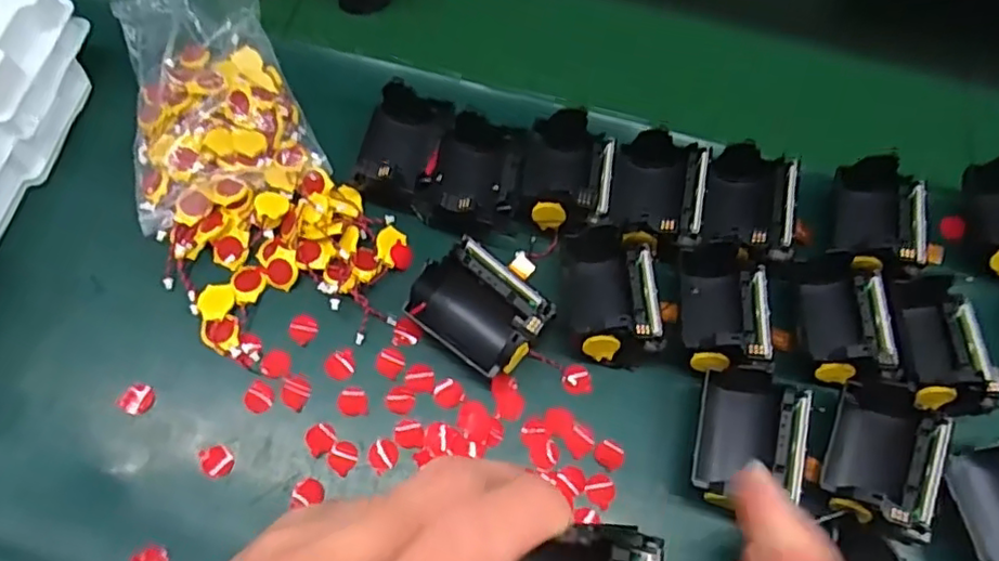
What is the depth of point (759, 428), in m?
0.333
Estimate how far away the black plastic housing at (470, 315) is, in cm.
36.3
